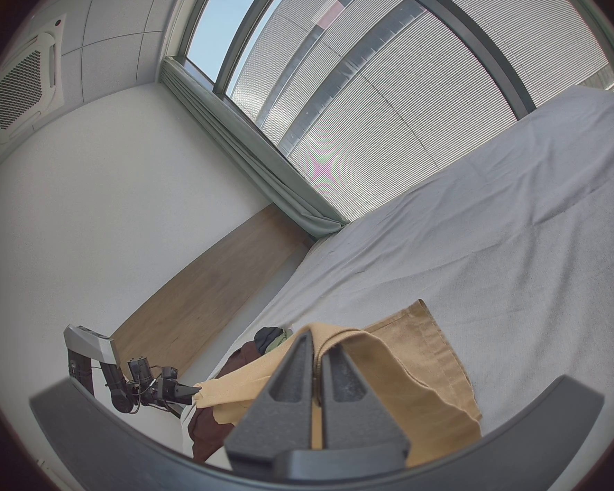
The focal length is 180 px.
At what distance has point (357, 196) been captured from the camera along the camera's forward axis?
1.16 meters

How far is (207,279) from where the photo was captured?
94.0 cm

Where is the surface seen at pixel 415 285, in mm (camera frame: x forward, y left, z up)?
(340, -230, -86)

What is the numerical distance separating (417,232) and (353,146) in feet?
2.47

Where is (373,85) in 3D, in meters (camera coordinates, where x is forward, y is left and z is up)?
(0.723, -0.353, 0.865)

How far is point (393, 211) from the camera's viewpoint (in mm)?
784

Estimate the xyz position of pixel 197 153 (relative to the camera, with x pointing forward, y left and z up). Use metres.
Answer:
(1.181, 0.871, 0.714)

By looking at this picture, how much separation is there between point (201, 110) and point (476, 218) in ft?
5.96

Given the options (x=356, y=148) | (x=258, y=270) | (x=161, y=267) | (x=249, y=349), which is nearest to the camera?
(x=249, y=349)

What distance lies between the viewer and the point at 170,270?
2.814 feet

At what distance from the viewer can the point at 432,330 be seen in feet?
0.75

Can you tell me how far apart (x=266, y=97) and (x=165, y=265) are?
131.4 centimetres

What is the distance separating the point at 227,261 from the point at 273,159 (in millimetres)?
740

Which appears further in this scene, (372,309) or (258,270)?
(258,270)

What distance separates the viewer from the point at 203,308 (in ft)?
2.84

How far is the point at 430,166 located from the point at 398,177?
201 mm

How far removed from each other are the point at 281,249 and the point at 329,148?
765 millimetres

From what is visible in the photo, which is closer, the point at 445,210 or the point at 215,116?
the point at 445,210

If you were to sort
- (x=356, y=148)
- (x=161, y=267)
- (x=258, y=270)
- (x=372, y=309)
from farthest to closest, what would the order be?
(x=258, y=270), (x=356, y=148), (x=161, y=267), (x=372, y=309)

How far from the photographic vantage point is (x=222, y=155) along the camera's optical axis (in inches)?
51.26

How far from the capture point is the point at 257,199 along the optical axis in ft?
4.46

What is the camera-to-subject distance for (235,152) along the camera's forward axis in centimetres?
121.6

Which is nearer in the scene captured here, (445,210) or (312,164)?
(445,210)
